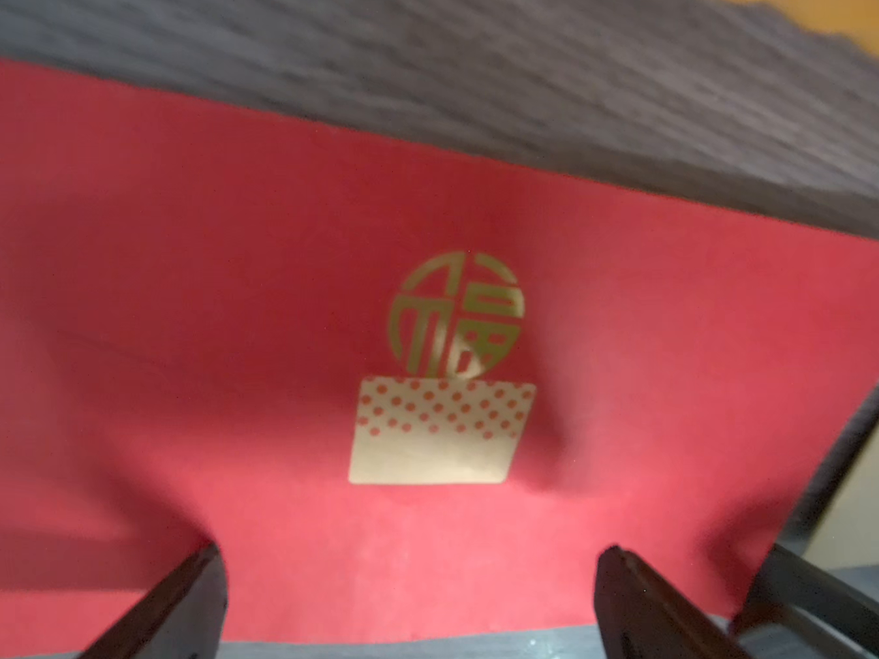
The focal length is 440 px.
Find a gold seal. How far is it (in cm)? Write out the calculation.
Pixel: (492, 300)
Endpoints: (389, 312), (523, 317)
Size in pixels = √((523 − 389)² + (317 − 312)²) = 134 px
Actual size ≈ 2.5 cm
Distance from the camera = focal length × actual size ÷ size in pixels = 440 × 2.5 ÷ 134 = 8.2 cm
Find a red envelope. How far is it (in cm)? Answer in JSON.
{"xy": [104, 306], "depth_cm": 6.6}
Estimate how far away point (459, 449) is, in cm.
9.1
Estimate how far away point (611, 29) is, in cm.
6.7
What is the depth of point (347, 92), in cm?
6.3
